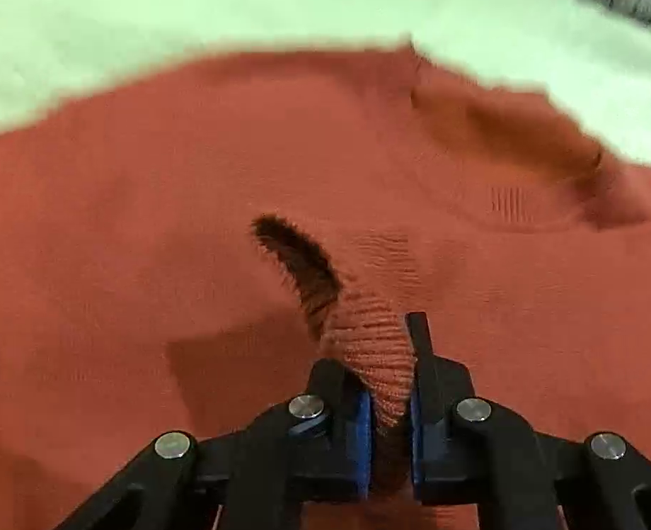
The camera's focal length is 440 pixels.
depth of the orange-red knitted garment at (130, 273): 15.1 cm
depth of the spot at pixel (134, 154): 16.4 cm
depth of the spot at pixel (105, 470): 12.5 cm
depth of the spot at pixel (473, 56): 24.1 cm
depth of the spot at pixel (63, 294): 13.8 cm
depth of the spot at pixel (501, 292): 18.6 cm
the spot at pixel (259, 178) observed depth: 17.9 cm
